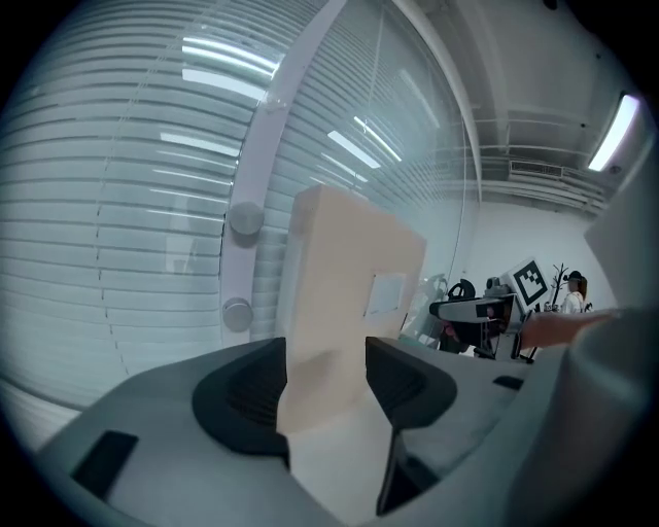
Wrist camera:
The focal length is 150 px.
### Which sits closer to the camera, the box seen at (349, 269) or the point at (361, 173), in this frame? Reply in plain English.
Of the box seen at (349, 269) and the point at (361, 173), the shallower in depth is the box seen at (349, 269).

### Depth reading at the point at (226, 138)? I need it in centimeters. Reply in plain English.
The camera is separated from the point at (226, 138) by 11.9cm.

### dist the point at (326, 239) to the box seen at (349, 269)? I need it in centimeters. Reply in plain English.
The 3D distance between the point at (326, 239) and the box seen at (349, 269) comes to 3.8cm.

